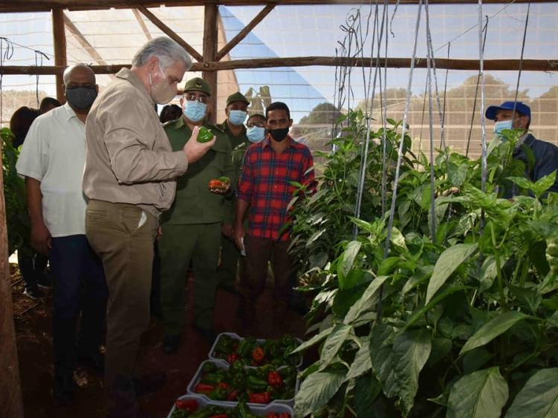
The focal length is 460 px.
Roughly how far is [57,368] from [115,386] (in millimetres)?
722

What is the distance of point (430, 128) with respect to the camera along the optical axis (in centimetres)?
153

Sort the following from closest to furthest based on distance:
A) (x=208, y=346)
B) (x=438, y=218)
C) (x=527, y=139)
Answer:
1. (x=438, y=218)
2. (x=527, y=139)
3. (x=208, y=346)

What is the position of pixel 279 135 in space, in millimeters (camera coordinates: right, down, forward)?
(-1, -621, 3916)

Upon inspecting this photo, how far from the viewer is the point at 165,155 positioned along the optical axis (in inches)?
91.7

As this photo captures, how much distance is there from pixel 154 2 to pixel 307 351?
4847 mm

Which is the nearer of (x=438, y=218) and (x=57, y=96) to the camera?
(x=438, y=218)

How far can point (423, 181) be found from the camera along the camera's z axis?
7.09ft

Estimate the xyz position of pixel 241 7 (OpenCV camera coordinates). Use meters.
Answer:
(-0.51, -2.69, 6.19)

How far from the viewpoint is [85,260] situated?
297 cm

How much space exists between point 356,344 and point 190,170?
2532mm

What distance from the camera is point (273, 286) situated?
5480mm

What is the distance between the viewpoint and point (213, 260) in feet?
12.3

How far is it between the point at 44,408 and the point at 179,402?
0.98 metres

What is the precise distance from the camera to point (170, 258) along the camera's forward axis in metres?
3.59

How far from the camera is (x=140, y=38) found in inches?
274

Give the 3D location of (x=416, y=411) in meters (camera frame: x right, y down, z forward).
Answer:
(0.35, 0.51, 1.17)

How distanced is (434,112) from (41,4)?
570 cm

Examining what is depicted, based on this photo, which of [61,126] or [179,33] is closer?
[61,126]

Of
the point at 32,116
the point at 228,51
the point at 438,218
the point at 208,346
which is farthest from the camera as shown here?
the point at 228,51

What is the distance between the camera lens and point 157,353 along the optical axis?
12.1 ft

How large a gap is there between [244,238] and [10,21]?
5487 millimetres
